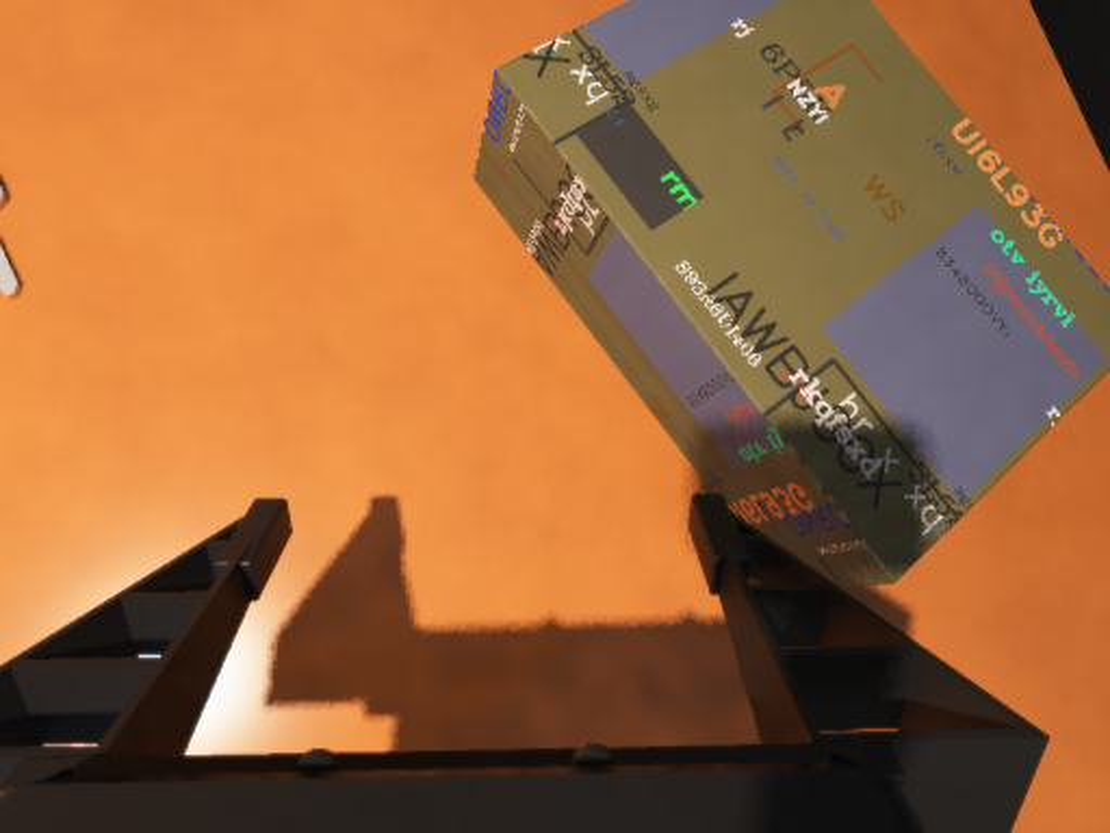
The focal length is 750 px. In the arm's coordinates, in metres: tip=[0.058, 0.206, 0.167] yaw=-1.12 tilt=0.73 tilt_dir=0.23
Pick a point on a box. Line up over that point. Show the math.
Box: at (798, 263)
Going straight down, the gripper lands at: (458, 543)
Error right in the image ≈ 0.095 m
Error up in the image ≈ 0.079 m
Image right, in the arm's axes = (cos(yaw), sin(yaw)) = (cos(-1.12), sin(-1.12)) = (0.436, -0.900)
Image up, in the arm's axes = (-sin(yaw), cos(yaw)) = (0.900, 0.436)
Move = error right * image right + error up * image up = 0.095 * (0.436, -0.900) + 0.079 * (0.900, 0.436) = (0.113, -0.051) m
New position = tip + move = (0.058, 0.206) + (0.113, -0.051) = (0.171, 0.155) m
Distance to move = sqrt(0.113^2 + (-0.051)^2) = 0.124 m
Lined up before the move (within 0.02 m)? 0.124 >= 0.02, so no
